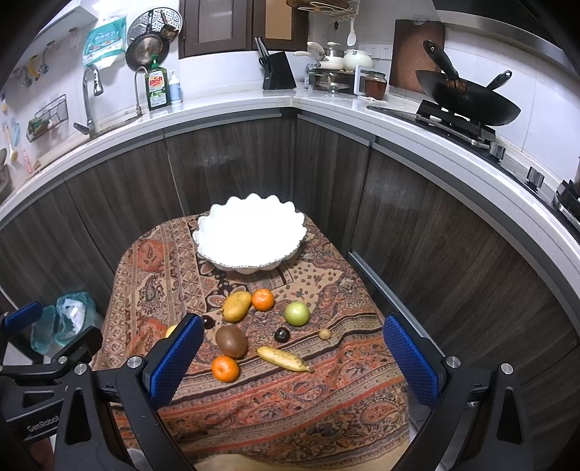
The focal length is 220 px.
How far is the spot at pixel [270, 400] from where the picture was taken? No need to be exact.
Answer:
Around 32 cm.
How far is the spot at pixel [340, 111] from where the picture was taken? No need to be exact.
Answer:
Around 46 cm.
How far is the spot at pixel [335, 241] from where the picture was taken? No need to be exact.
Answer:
Around 71 cm.
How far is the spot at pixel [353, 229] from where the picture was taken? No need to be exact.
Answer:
Around 61 cm.
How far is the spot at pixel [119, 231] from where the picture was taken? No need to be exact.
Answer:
Around 64 cm.
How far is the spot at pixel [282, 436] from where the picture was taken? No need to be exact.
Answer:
Around 26 cm.
